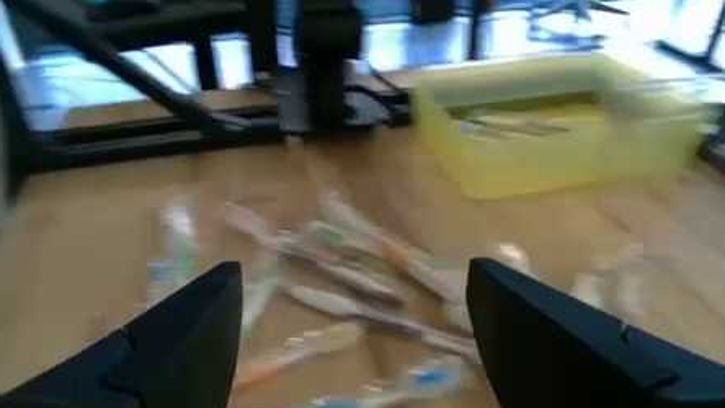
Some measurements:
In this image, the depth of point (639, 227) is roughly 493 mm.
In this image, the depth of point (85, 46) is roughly 514 mm.
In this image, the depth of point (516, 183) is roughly 522 mm.
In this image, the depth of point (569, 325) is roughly 77 mm.
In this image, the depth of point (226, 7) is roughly 912 mm.
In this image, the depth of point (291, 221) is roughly 497 mm.
